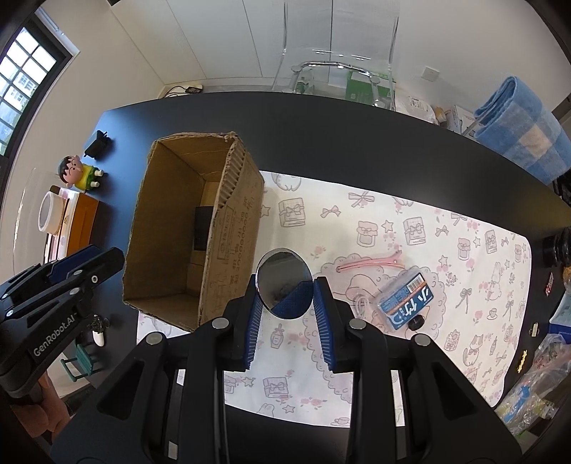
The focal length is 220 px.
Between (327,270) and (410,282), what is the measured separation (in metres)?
0.12

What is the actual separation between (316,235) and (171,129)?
1.180 feet

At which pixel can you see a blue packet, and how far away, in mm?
(405, 301), 247 mm

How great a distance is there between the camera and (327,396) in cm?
25.7

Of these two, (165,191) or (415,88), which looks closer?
(165,191)

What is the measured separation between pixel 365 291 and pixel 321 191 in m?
0.16

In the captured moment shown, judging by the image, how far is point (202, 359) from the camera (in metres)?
0.06

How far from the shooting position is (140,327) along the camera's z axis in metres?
0.30

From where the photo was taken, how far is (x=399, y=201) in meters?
0.30

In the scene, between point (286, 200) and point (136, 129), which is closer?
point (286, 200)

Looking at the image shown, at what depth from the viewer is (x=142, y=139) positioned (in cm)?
38.7

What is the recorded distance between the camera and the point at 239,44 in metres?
0.90

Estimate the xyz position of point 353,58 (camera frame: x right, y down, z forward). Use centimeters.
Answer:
(28.0, -69.2, 68.3)

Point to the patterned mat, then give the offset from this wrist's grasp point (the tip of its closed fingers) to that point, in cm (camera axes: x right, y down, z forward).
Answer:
(410, 221), offset (18.8, -4.4, 16.7)

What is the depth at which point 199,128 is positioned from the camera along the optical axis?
36.9 cm

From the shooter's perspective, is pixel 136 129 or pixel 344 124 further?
pixel 136 129

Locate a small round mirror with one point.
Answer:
(283, 282)

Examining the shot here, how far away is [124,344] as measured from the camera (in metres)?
0.30

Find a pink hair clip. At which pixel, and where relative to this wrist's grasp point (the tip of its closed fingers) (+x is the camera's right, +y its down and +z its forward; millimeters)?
(371, 262), offset (119, 14, 161)

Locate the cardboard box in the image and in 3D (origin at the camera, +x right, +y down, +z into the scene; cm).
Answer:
(232, 228), at (-5.5, 0.2, 22.0)

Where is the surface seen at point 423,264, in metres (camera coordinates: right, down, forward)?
(0.207, 0.057, 0.282)

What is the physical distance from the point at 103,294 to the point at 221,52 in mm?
1340
